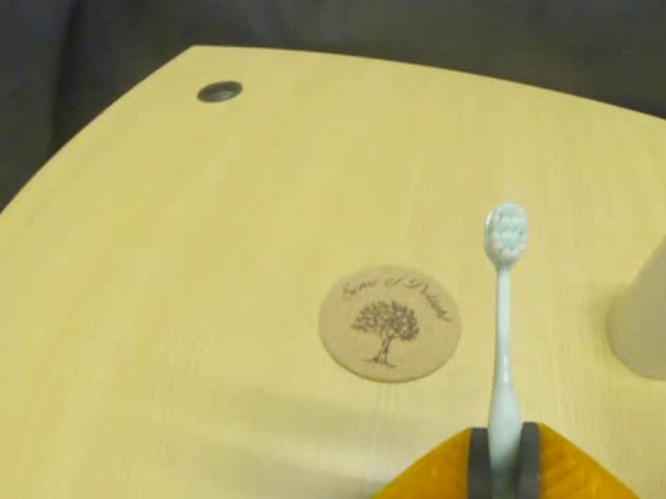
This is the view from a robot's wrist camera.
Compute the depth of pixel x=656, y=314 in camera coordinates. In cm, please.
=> 24.9 cm
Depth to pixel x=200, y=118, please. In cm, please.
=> 60.0 cm
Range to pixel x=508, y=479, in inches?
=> 4.4 in
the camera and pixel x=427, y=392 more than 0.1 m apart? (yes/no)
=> yes
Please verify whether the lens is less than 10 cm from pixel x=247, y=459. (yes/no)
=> no
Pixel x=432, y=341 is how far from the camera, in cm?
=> 32.6 cm
